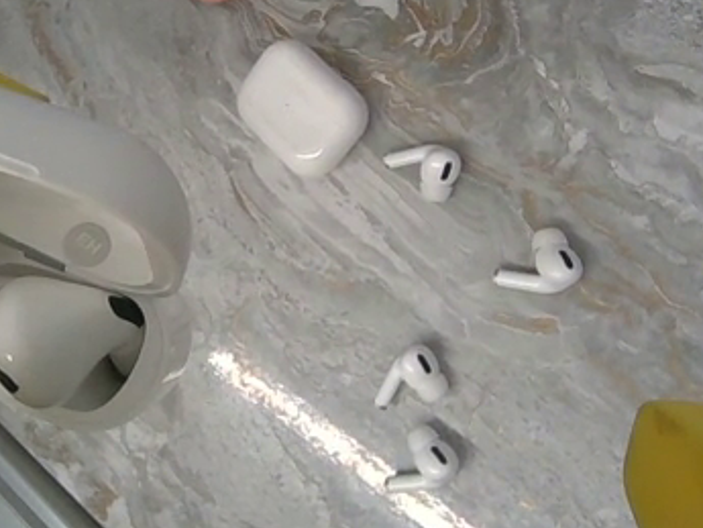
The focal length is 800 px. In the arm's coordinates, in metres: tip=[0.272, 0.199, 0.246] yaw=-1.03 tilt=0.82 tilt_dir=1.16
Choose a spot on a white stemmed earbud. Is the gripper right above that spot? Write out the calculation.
White stemmed earbud: pixel (559, 266)
Spot straight below the gripper: (590, 344)
Error right in the image: about -0.005 m
Error up in the image: about 0.028 m
Image right, in the arm's axes = (cos(yaw), sin(yaw)) = (cos(-1.03), sin(-1.03)) = (0.515, -0.857)
Image up, in the arm's axes = (-sin(yaw), cos(yaw)) = (0.857, 0.515)
Move = error right * image right + error up * image up = -0.005 * (0.515, -0.857) + 0.028 * (0.857, 0.515) = (0.021, 0.019) m
New position = tip + move = (0.272, 0.199) + (0.021, 0.019) = (0.293, 0.218) m
Distance to move = sqrt(0.021^2 + 0.019^2) = 0.028 m
Lined up (within 0.02 m)? 0.028 >= 0.02, so no
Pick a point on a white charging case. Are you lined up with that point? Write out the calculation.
White charging case: pixel (70, 196)
Spot straight below the gripper: (590, 344)
Error right in the image: about -0.011 m
Error up in the image: about 0.028 m
Image right, in the arm's axes = (cos(yaw), sin(yaw)) = (cos(-1.03), sin(-1.03)) = (0.515, -0.857)
Image up, in the arm's axes = (-sin(yaw), cos(yaw)) = (0.857, 0.515)
Move = error right * image right + error up * image up = -0.011 * (0.515, -0.857) + 0.028 * (0.857, 0.515) = (0.018, 0.024) m
New position = tip + move = (0.272, 0.199) + (0.018, 0.024) = (0.290, 0.223) m
Distance to move = sqrt(0.018^2 + 0.024^2) = 0.030 m
Lined up (within 0.02 m)? 0.030 >= 0.02, so no
